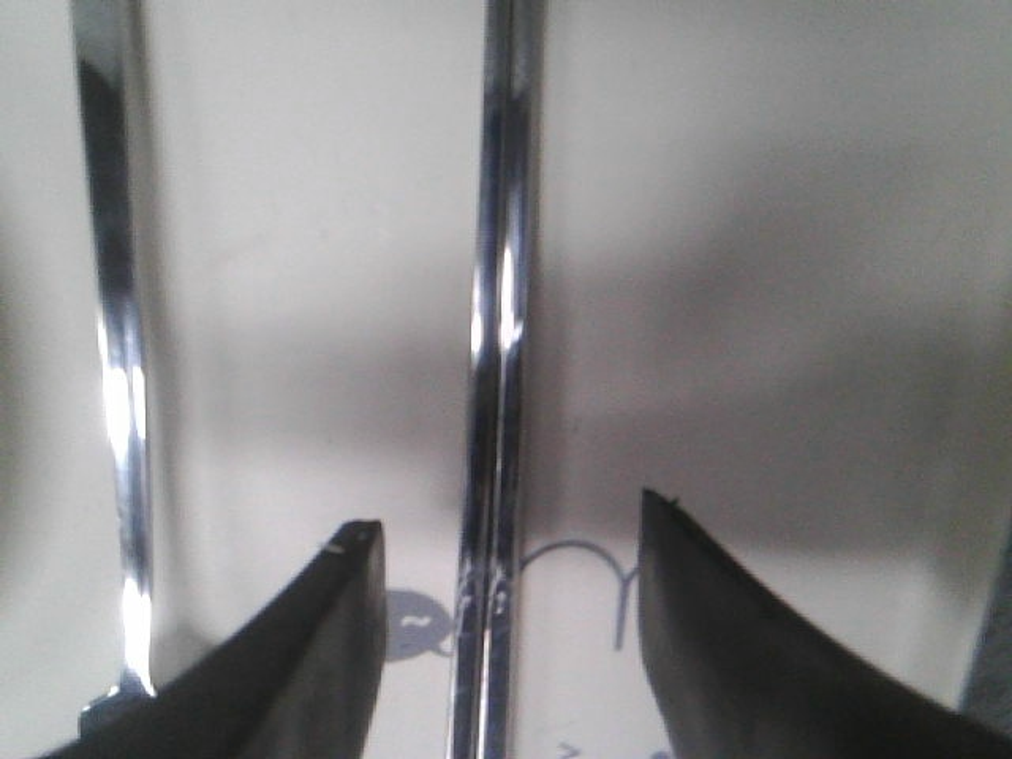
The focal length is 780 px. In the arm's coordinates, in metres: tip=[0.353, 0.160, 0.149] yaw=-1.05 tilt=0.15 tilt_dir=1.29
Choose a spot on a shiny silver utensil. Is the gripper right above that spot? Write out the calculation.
Shiny silver utensil: at (486, 573)
Where the gripper would land: (537, 484)
Gap right in the picture ≈ -0.010 m
Gap up in the picture ≈ -0.019 m
Picture right, in the arm's axes = (cos(yaw), sin(yaw)) = (cos(-1.05), sin(-1.05)) = (0.498, -0.867)
Picture up, in the arm's axes = (-sin(yaw), cos(yaw)) = (0.867, 0.498)
Move = gap right * picture right + gap up * picture up = -0.010 * (0.498, -0.867) + (-0.019) * (0.867, 0.498) = (-0.021, -0.001) m
New position = tip + move = (0.353, 0.160) + (-0.021, -0.001) = (0.332, 0.159) m
Distance to move = sqrt((-0.021)^2 + (-0.001)^2) = 0.021 m
Lined up (within 0.02 m)? 0.021 >= 0.02, so no
